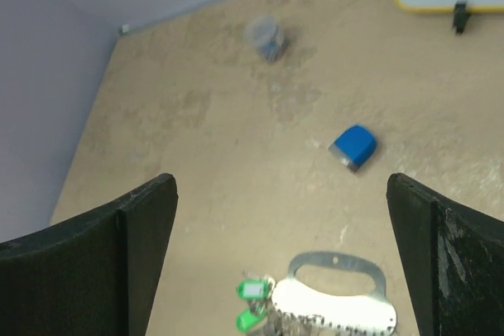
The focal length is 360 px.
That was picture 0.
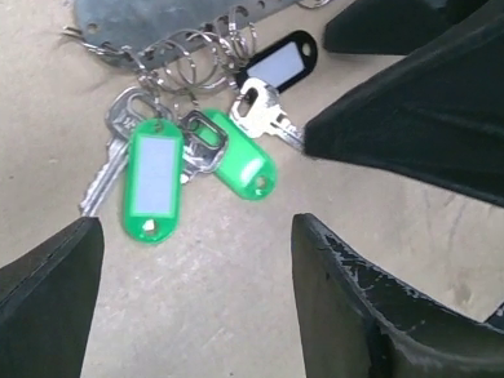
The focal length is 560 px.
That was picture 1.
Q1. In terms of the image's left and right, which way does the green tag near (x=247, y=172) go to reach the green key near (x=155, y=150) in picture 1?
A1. left

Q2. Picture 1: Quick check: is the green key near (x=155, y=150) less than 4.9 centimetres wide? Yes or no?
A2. yes

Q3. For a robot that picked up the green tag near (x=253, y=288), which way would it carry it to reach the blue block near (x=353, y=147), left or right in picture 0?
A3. right

